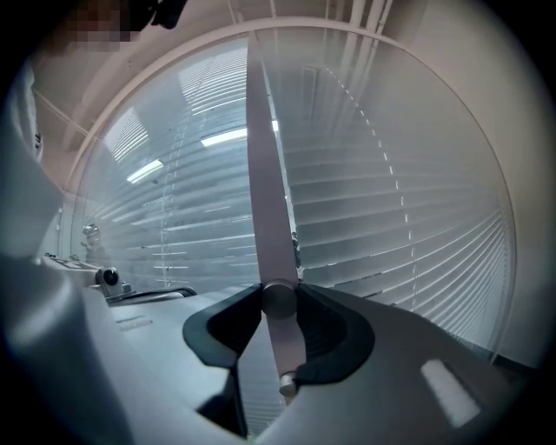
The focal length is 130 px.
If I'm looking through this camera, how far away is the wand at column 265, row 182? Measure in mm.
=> It's about 115 mm away.
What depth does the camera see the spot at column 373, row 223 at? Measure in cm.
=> That's 14.8 cm.
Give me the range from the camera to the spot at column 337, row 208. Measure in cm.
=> Approximately 15.7 cm.
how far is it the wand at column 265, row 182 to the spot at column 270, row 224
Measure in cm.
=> Somewhere around 3.8 cm.
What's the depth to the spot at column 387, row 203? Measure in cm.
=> 15.2 cm.
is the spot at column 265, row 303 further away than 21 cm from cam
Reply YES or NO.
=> NO
